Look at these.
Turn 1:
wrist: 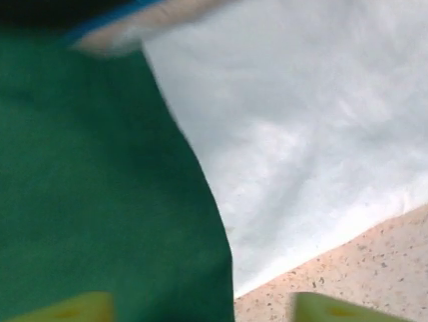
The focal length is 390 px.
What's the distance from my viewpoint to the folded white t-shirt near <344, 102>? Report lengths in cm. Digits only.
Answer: 30.2
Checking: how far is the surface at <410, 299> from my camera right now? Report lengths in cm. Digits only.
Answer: 27.9
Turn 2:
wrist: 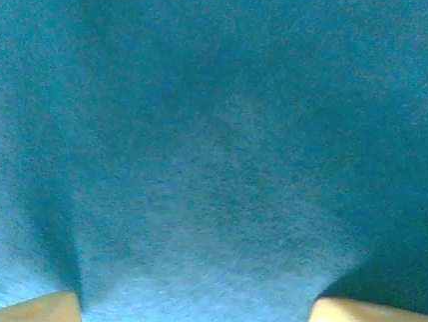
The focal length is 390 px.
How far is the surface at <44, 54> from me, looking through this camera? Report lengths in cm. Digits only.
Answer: 7.8
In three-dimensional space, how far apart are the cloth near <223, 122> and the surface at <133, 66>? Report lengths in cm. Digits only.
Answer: 2.1
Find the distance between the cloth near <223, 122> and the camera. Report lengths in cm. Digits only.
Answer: 7.7
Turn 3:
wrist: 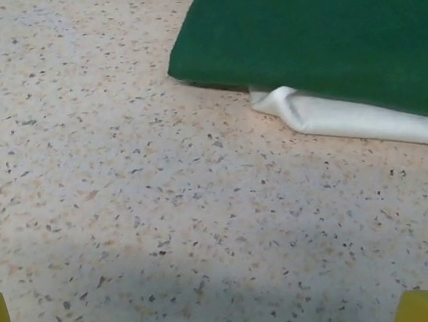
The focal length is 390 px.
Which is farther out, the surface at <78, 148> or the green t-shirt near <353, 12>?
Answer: green t-shirt near <353, 12>
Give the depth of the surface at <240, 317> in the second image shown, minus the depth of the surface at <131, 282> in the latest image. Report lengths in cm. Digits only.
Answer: -6.5
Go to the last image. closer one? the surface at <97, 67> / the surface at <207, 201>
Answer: surface at <207, 201>
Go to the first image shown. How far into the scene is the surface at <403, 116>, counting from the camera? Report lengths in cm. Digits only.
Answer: 29.5
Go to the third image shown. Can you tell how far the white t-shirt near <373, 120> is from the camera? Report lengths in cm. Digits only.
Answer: 21.2
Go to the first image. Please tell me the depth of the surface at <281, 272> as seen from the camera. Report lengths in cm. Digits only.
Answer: 27.8
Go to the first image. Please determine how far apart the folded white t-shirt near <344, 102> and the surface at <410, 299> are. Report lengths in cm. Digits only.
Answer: 14.9
